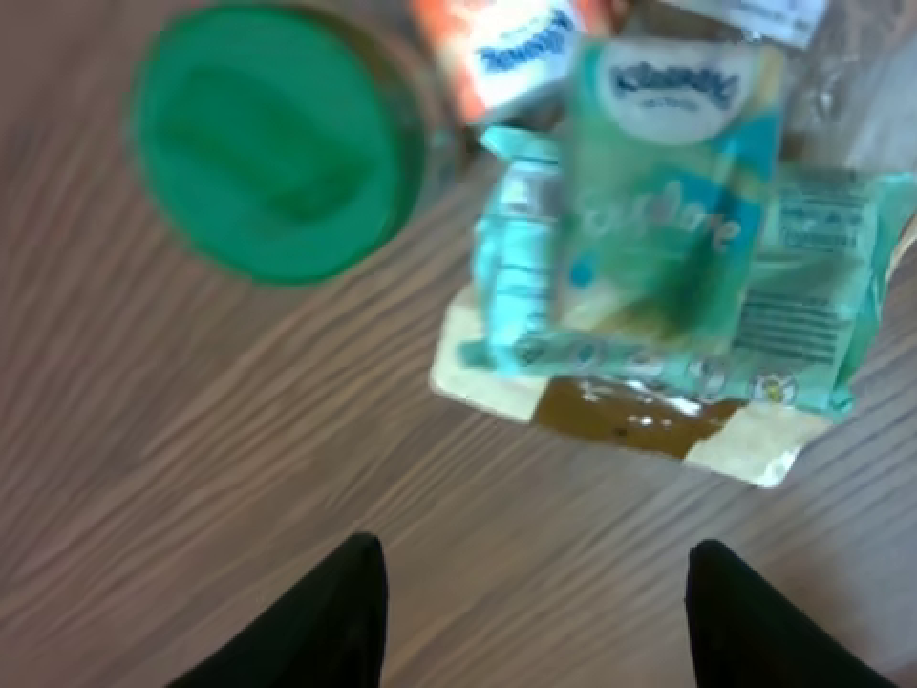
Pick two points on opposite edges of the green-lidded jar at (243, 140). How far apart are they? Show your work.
True span ≈ 6.9 cm
Edges: (128, 129), (425, 158)
Span in the image = sqrt((425 - 128)^2 + (158 - 129)^2) = 298 px
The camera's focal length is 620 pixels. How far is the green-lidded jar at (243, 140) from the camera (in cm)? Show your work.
Distance from the camera = focal length * true span / span in the image = 620 * 6.9 / 298 = 14.4 cm
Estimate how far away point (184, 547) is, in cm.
31.7
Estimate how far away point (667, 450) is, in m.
0.262
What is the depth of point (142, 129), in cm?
14.5
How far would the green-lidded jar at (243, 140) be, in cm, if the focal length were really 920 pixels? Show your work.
Distance from the camera = focal length * true span / span in the image = 920 * 6.9 / 298 = 21.3 cm
